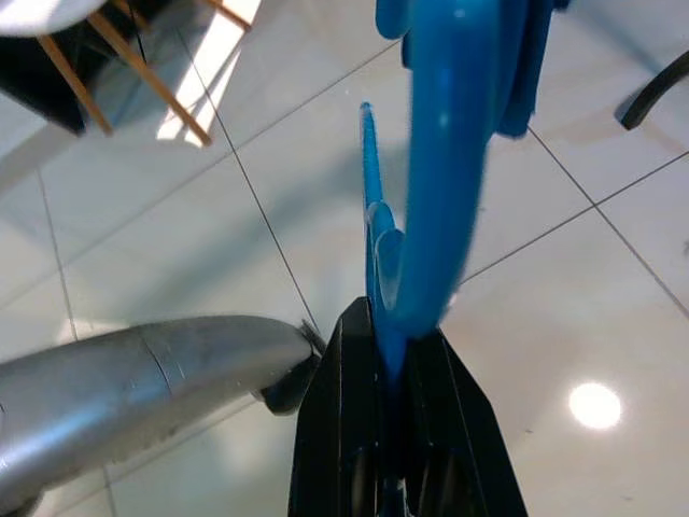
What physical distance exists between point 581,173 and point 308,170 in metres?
0.555

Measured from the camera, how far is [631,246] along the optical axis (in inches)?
29.69

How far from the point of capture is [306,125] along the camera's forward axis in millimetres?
1025

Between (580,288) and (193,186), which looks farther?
(193,186)

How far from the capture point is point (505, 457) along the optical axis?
0.207 ft

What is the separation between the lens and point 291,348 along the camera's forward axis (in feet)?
1.617

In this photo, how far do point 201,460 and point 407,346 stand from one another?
96.2 cm

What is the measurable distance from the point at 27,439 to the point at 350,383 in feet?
0.978

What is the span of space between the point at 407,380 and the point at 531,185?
849 mm

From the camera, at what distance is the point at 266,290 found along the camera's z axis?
94.4cm

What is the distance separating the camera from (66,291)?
3.697 feet

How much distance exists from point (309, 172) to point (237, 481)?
25.92 inches

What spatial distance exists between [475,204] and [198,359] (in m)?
0.339

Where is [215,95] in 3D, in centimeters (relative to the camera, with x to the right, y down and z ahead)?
(-34.1, -41.7, 114.7)

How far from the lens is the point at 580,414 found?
0.714m

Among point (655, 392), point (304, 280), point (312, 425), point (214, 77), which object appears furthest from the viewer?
point (214, 77)

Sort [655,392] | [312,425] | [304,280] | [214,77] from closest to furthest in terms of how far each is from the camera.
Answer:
1. [312,425]
2. [655,392]
3. [304,280]
4. [214,77]

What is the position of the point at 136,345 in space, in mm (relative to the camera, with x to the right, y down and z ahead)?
(-160, 70, 333)

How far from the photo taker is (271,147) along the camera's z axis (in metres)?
1.039

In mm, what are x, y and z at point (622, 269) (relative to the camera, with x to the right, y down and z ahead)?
(478, 28, 748)

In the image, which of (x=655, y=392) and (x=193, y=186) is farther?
(x=193, y=186)

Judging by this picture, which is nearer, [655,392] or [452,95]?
[452,95]

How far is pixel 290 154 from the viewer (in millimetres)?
1016
